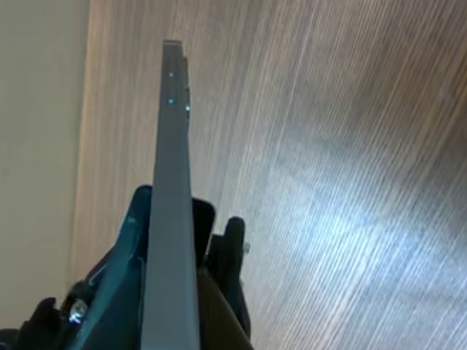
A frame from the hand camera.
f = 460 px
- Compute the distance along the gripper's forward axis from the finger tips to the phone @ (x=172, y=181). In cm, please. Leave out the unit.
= 1.3
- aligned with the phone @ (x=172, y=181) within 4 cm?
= Yes
